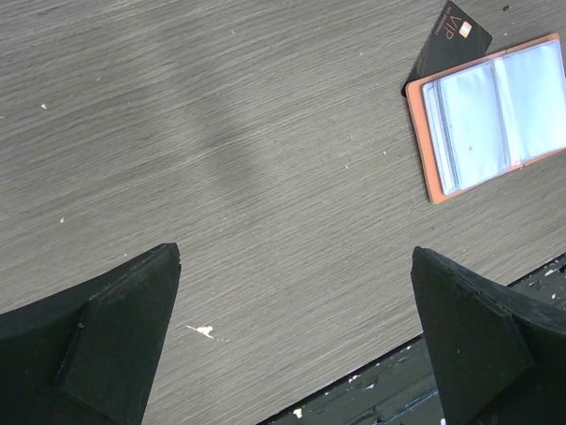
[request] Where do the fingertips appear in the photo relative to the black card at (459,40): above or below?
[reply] below
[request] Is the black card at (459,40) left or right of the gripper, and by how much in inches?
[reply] right: 5.3 inches
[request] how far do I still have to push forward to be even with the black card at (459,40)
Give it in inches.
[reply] 9.1 inches
